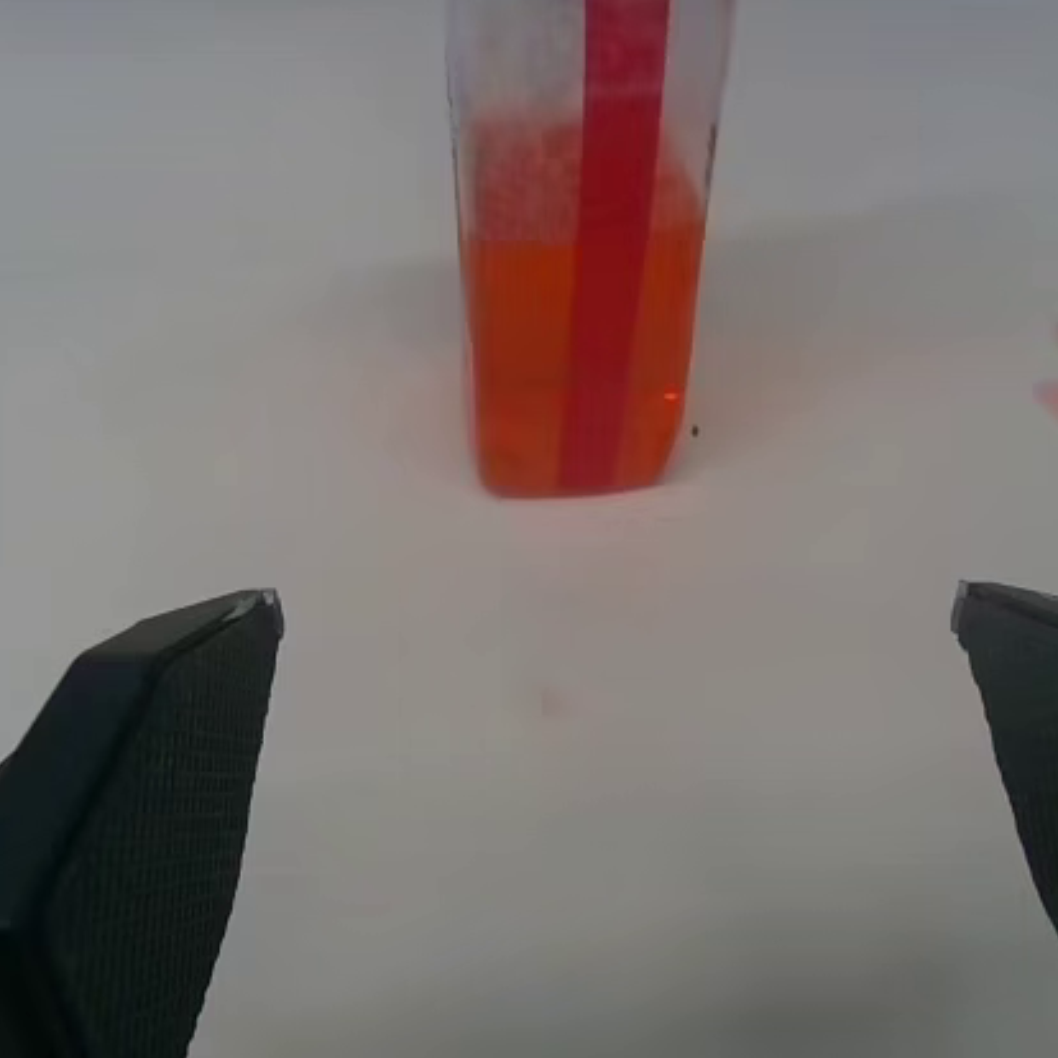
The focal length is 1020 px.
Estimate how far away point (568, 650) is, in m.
0.20
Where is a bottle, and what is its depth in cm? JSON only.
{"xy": [589, 16], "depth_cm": 15.0}
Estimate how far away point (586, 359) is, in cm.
19.0
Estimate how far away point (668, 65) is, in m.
0.15
